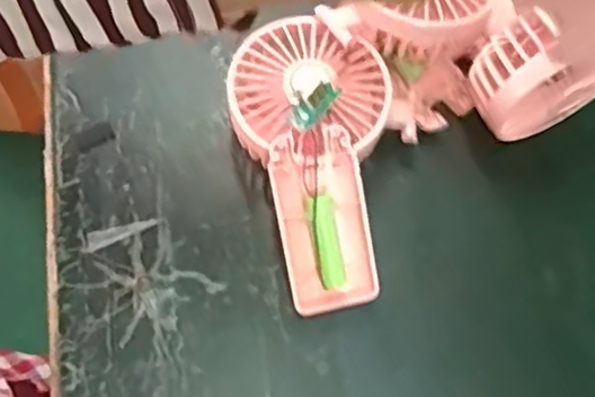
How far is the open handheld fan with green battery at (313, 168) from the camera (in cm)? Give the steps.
Endpoints: (290, 16), (362, 305)
Real size ~ 15.8 cm
Size in pixels = sqrt((362 - 290)**2 + (305 - 16)**2) = 298 px
Focal length ~ 720 px
Depth = focal length * real size / size in pixels = 720 * 15.8 / 298 = 38.2 cm
